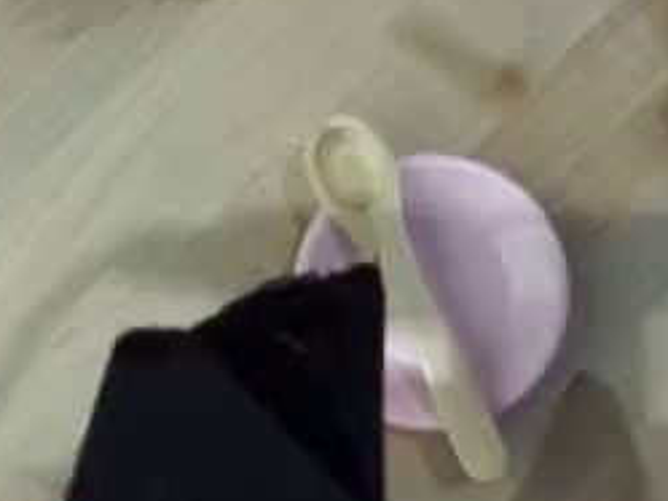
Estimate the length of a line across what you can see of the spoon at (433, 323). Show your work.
Real size ~ 10.8 cm
Edges: (326, 124), (508, 462)
Apparent size = sqrt((508 - 326)**2 + (462 - 124)**2) = 384 px
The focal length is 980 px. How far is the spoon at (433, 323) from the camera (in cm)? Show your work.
Distance = focal length * real size / apparent size = 980 * 10.8 / 384 = 27.6 cm
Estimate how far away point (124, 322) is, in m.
0.288
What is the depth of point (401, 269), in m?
0.275
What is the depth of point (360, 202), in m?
0.281
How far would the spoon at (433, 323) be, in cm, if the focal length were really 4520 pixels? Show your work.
Distance = focal length * real size / apparent size = 4520 * 10.8 / 384 = 127.1 cm
